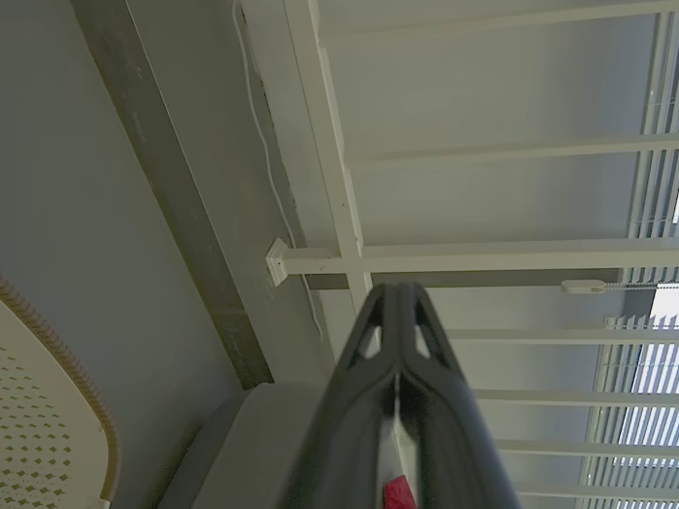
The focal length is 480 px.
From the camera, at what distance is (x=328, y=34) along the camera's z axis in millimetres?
702

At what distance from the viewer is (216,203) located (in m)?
0.773

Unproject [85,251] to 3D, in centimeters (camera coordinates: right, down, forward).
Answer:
(-31.4, -0.4, 61.3)

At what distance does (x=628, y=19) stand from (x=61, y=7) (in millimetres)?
862

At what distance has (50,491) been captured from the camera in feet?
1.442

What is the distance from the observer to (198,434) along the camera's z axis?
813mm

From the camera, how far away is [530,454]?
1.122 m

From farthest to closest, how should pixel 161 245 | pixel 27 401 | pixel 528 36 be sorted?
pixel 528 36
pixel 161 245
pixel 27 401

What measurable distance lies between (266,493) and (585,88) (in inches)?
34.63

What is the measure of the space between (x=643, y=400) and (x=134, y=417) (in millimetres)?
1032

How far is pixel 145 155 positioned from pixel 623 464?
51.37 inches

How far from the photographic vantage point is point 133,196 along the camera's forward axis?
699 mm

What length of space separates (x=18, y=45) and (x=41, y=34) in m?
0.037

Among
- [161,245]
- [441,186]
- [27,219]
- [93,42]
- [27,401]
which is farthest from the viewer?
[441,186]

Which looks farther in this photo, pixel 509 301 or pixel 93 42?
pixel 509 301

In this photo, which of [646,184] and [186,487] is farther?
[646,184]

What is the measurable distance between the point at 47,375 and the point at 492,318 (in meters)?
0.994

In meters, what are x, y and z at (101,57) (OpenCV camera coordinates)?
(-0.304, -0.253, 0.634)

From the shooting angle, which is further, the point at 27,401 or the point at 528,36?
the point at 528,36

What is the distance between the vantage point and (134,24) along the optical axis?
1.983ft

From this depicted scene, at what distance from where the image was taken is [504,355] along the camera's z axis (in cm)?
122.8

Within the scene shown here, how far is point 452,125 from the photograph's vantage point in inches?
38.23

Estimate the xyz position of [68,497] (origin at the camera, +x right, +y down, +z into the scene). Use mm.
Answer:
(-246, 222, 434)
